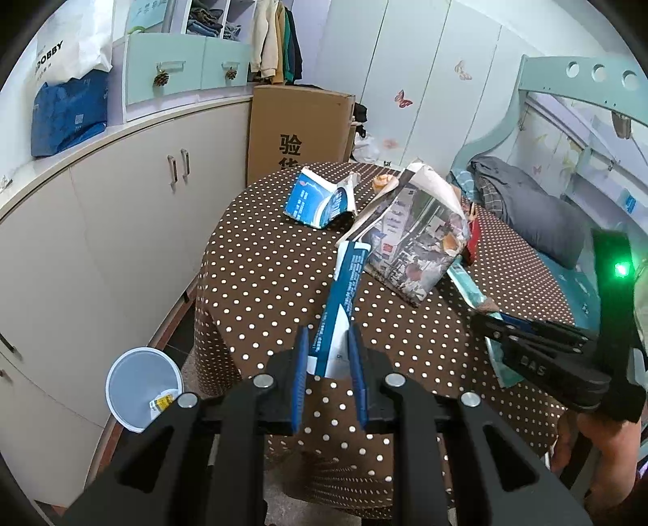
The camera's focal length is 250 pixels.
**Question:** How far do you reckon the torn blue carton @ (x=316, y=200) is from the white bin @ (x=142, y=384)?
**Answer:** 30.4in

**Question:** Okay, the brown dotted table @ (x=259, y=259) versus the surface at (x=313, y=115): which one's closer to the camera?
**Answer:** The brown dotted table @ (x=259, y=259)

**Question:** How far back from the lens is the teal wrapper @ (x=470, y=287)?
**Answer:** 8.5in

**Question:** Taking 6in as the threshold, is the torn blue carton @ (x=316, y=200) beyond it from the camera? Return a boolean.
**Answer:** True

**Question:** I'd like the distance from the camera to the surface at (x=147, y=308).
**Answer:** 27.4in

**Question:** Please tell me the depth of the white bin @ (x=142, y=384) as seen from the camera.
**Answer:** 22.3in

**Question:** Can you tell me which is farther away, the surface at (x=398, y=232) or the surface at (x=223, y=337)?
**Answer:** The surface at (x=398, y=232)

